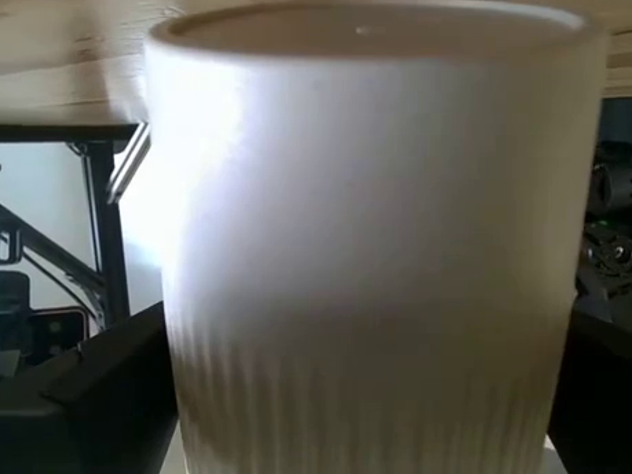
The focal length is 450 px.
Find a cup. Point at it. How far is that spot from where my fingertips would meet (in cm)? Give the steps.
Where the fingertips would meet: at (360, 305), depth ≈ 10.9 cm
Cup: at (373, 124), depth ≈ 5.2 cm
Forward = object depth − fingertip depth = 5.2 − 10.9 = -5.7 cm
Right of the fingertips ≈ -0.4 cm
Down from the fingertips ≈ -3.1 cm
Distance = √(forward² + right² + down²) = √((-5.7)² + (-0.4)² + (-3.1)²) = 6.5 cm
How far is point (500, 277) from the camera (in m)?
0.062
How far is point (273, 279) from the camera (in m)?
0.062
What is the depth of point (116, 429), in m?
0.069
